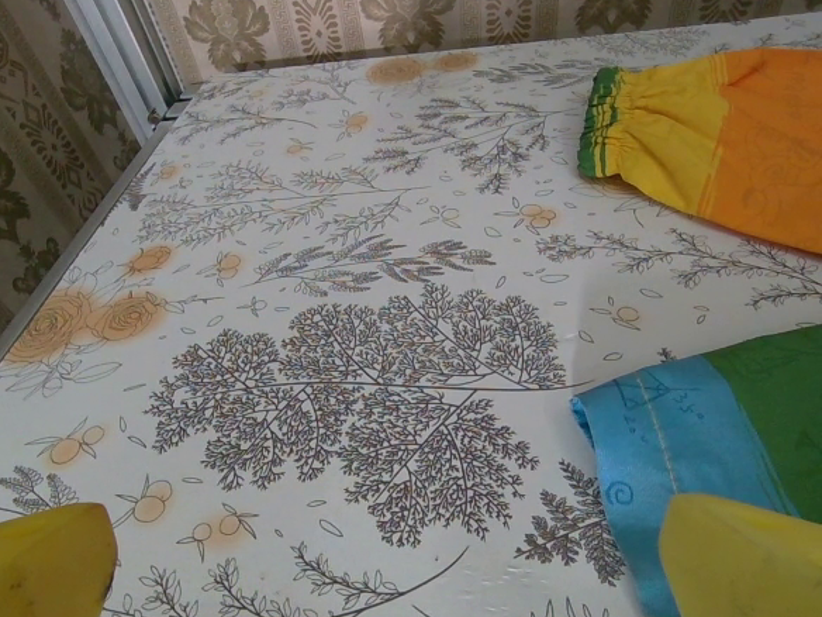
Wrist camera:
Which sideways direction, as seen in the image, moves the gripper away from the metal frame rail at column 133, row 58?
right
Is the metal frame rail at column 133, row 58 positioned on the right or on the left of the green cuff at column 603, row 126, as seen in the image?
left
Considering only down and up in the image, which one backs the gripper off from the metal frame rail at column 133, row 58?
down
Okay, so there's the metal frame rail at column 133, row 58. Is the green cuff at column 603, row 126 farther from the camera than that, or closer?
closer
